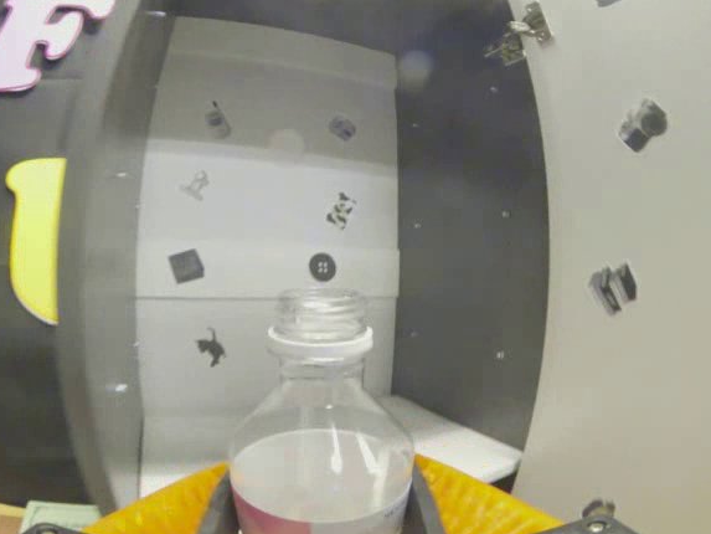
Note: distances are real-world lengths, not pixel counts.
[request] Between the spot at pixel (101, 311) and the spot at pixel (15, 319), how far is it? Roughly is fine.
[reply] 19 inches
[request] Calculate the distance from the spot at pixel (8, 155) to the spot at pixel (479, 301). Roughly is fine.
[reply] 31 inches
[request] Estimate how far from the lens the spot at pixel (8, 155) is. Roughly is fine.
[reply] 18 inches
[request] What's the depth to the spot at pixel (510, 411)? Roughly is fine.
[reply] 15 inches
